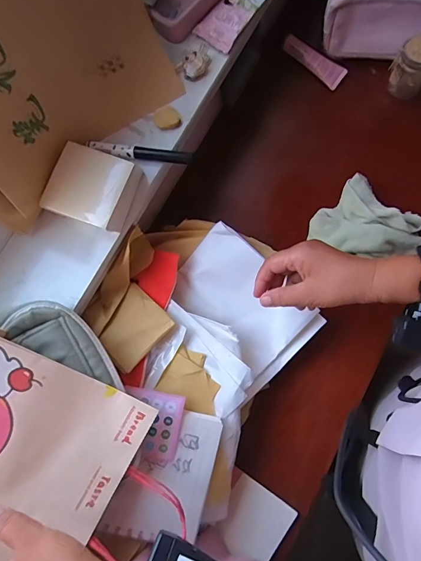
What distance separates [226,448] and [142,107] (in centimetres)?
42.2

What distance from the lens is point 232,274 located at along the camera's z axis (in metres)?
0.498

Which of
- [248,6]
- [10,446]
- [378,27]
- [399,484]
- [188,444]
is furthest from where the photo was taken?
[378,27]

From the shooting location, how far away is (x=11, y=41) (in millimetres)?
377

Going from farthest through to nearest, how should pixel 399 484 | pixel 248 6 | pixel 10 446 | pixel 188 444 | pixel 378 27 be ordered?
pixel 378 27 → pixel 248 6 → pixel 188 444 → pixel 10 446 → pixel 399 484

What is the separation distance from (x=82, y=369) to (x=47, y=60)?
1.027 ft

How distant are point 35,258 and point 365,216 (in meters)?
0.423

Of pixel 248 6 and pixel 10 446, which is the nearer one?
pixel 10 446

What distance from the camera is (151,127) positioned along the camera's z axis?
1.585 feet

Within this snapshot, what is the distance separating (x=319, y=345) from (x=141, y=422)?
0.830ft

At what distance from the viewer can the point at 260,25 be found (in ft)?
1.925

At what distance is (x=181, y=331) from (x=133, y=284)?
0.089 m

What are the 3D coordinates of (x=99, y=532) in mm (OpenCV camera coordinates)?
(-119, 279, 416)

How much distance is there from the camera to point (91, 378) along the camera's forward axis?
0.397 meters

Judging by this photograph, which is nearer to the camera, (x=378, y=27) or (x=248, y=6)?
(x=248, y=6)

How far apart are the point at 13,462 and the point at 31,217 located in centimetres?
24.8

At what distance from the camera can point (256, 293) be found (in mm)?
423

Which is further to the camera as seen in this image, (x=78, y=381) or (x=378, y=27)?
(x=378, y=27)

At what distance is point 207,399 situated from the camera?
442 mm

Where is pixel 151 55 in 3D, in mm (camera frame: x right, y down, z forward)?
(-64, -258, 470)

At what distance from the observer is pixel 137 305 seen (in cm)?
48.0

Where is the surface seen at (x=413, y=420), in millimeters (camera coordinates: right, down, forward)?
(169, 118, 290)

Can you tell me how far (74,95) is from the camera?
1.464 feet
